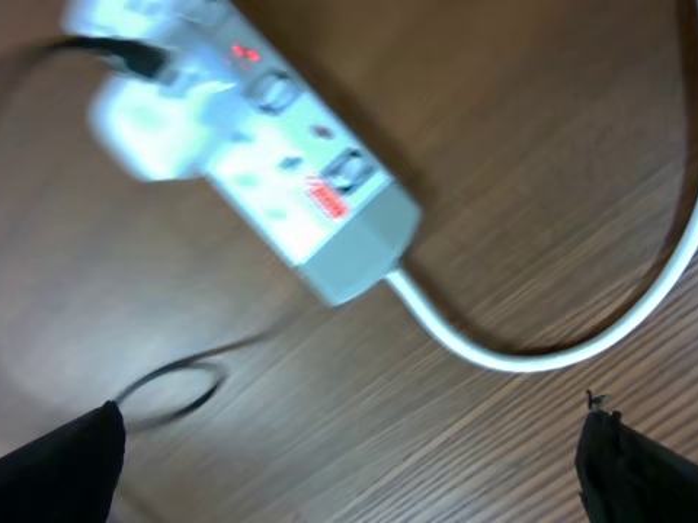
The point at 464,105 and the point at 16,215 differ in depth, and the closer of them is the point at 464,105.
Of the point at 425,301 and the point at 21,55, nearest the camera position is the point at 425,301.
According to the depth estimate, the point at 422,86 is 24.2 centimetres from the camera.
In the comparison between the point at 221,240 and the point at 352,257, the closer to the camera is the point at 352,257.
